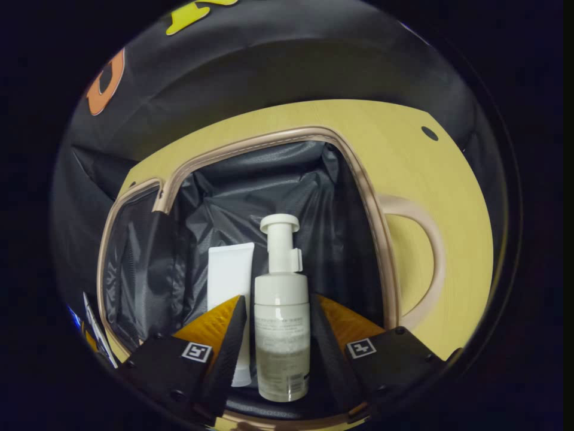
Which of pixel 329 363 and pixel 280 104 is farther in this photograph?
pixel 280 104

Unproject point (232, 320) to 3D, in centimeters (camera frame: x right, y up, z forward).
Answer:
(-3.2, -7.0, 9.8)

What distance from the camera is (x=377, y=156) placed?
1.013ft

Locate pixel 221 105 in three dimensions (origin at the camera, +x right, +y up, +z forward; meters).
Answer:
(-0.154, 0.316, 0.401)

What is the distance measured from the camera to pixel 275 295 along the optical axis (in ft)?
0.352

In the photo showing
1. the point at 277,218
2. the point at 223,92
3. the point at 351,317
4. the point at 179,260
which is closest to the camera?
the point at 351,317

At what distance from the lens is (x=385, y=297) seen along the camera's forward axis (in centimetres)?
11.7

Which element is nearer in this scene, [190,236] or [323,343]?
[323,343]

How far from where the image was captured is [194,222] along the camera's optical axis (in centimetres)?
25.0

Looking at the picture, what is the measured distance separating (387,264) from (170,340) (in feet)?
0.478

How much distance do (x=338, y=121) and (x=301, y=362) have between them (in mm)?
453

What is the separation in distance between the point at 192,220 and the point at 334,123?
34.8 cm

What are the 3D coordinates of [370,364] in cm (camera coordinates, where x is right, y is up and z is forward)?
(3.3, -6.2, 4.8)

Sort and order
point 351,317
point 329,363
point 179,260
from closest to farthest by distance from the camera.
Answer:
point 329,363 < point 351,317 < point 179,260

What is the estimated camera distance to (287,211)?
0.779ft

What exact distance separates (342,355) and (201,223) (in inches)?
9.58

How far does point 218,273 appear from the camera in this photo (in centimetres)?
18.8

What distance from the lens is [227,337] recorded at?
7.7 centimetres

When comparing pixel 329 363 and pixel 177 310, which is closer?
pixel 329 363

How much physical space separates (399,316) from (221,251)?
0.614 feet

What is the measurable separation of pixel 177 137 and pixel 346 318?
56.2cm

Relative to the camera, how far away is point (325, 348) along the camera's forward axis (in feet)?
0.227

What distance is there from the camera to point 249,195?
0.869 ft
